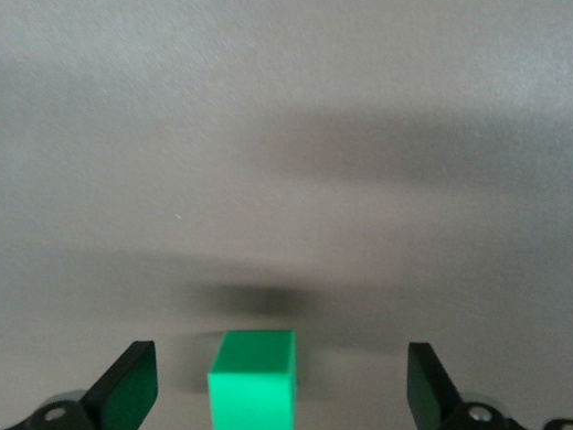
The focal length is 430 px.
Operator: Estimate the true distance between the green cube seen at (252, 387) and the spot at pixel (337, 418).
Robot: 7.1 cm.
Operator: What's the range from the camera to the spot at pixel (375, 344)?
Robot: 21.4 cm.
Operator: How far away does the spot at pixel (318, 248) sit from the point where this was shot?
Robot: 20.3 cm.
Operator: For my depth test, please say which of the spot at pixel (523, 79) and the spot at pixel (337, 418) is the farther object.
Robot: The spot at pixel (337, 418).
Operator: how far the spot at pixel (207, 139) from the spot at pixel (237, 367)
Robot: 10.1 cm.
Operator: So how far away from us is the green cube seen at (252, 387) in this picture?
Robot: 18.0 cm.
